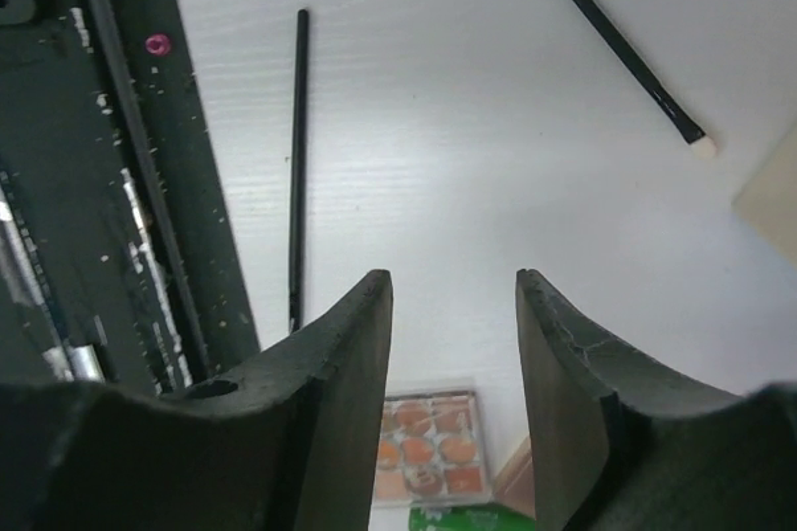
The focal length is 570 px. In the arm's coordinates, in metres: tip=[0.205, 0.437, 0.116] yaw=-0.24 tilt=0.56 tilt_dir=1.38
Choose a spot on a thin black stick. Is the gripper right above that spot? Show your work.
Thin black stick: pixel (689, 127)
Spot straight below the gripper: (461, 174)
Gap right in the image: about 0.093 m
Gap up in the image: about 0.023 m
Image right, in the arm's axes = (cos(yaw), sin(yaw)) = (cos(-0.24), sin(-0.24)) = (0.971, -0.238)
Image up, in the arm's axes = (-sin(yaw), cos(yaw)) = (0.238, 0.971)
Move = gap right * image right + gap up * image up = 0.093 * (0.971, -0.238) + 0.023 * (0.238, 0.971) = (0.096, 0.000) m
New position = tip + move = (0.205, 0.437) + (0.096, 0.000) = (0.301, 0.437) m
Length of the move = sqrt(0.096^2 + 0.000^2) = 0.096 m
Lined up (within 0.02 m)? 0.096 >= 0.02, so no
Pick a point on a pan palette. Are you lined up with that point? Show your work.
Pan palette: pixel (430, 472)
Spot straight below the gripper: (461, 174)
Gap right in the image: about -0.016 m
Gap up in the image: about -0.163 m
Image right, in the arm's axes = (cos(yaw), sin(yaw)) = (cos(-0.24), sin(-0.24)) = (0.971, -0.238)
Image up, in the arm's axes = (-sin(yaw), cos(yaw)) = (0.238, 0.971)
Move = gap right * image right + gap up * image up = -0.016 * (0.971, -0.238) + (-0.163) * (0.238, 0.971) = (-0.054, -0.154) m
New position = tip + move = (0.205, 0.437) + (-0.054, -0.154) = (0.151, 0.283) m
Length of the move = sqrt((-0.054)^2 + (-0.154)^2) = 0.163 m
Lined up (within 0.02 m)? 0.163 >= 0.02, so no
